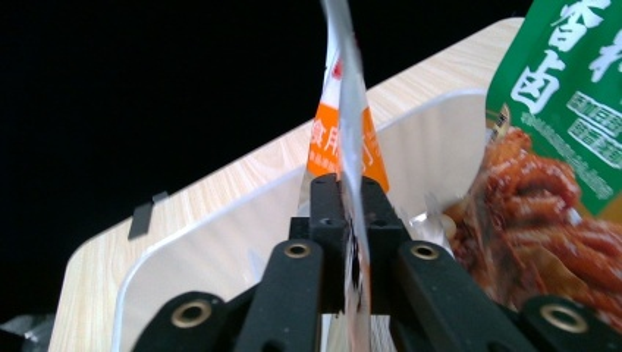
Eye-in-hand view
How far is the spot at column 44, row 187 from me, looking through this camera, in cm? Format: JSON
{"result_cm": 69.5}
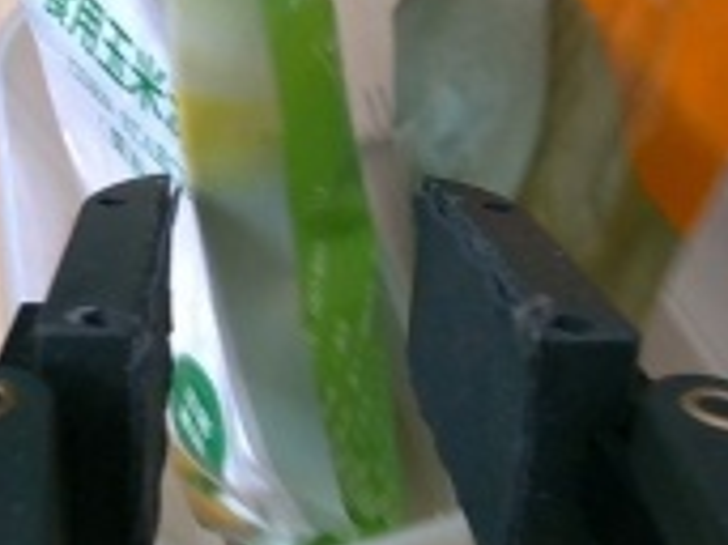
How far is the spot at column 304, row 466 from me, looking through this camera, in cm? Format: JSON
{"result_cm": 17.3}
